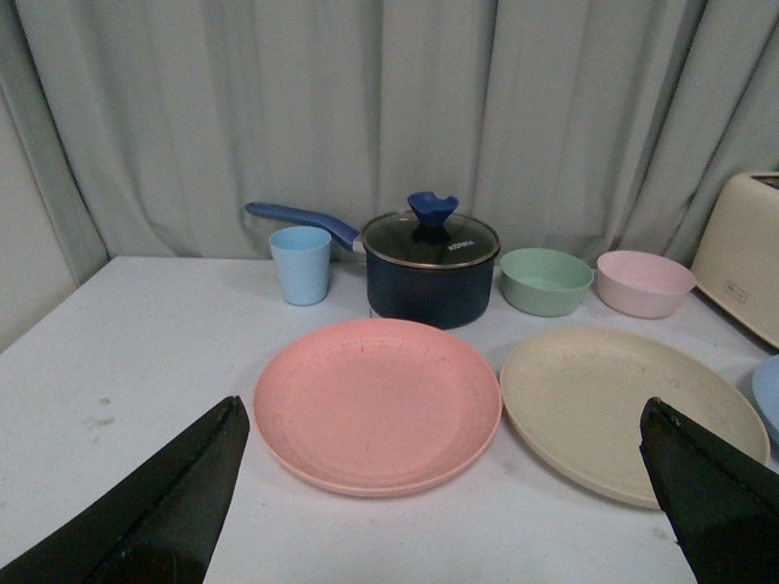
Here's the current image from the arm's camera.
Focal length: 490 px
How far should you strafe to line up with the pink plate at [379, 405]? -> 0.7 in to the left, roughly.
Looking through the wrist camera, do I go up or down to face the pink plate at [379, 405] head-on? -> Down, as the camera sees it.
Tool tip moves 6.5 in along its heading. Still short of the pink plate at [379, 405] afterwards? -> yes
